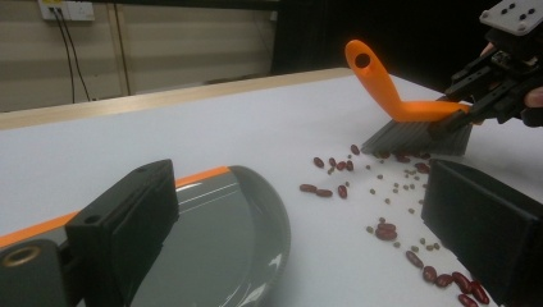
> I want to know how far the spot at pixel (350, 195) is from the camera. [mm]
271 millimetres
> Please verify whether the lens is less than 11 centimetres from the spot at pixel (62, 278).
yes
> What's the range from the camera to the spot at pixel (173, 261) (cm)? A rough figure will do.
19 centimetres
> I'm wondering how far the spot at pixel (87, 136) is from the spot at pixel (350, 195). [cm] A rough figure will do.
29 centimetres
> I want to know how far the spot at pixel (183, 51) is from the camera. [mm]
1435 millimetres
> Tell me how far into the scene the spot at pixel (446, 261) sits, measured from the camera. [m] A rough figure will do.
0.22 metres
